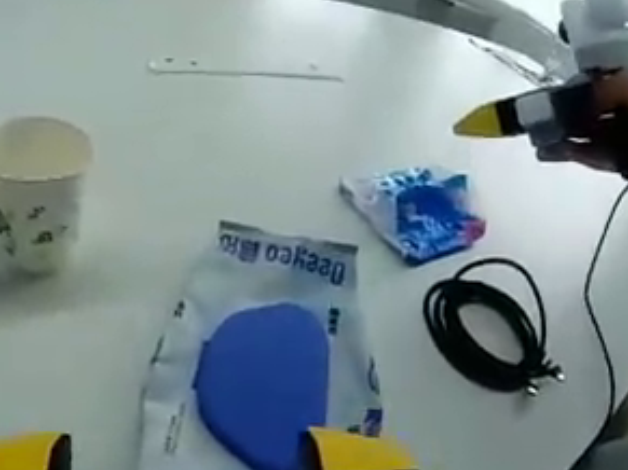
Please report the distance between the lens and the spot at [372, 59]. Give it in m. roughly 0.832 metres
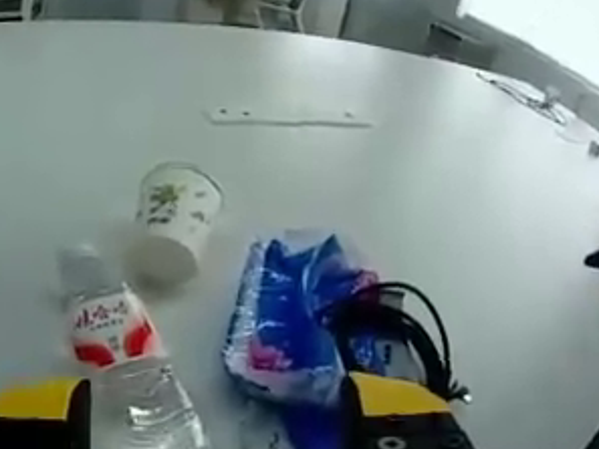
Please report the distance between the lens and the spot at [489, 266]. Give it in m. roughly 0.471 metres
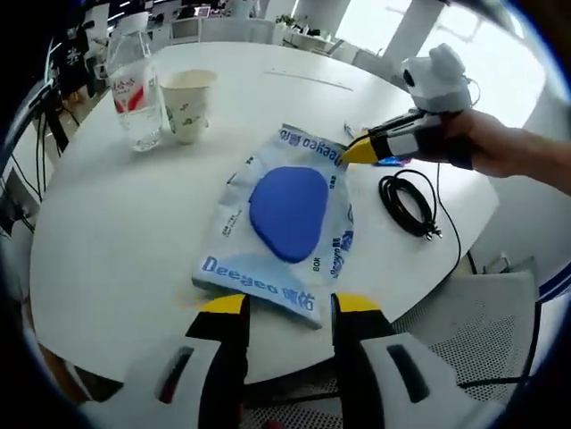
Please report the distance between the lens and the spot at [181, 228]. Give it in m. roughly 0.149 metres
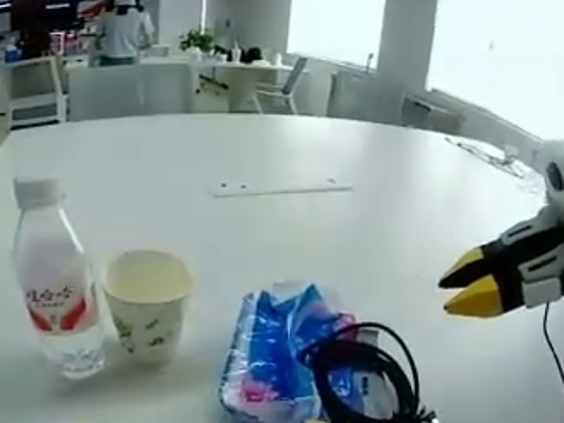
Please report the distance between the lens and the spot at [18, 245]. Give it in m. roughly 0.182 metres
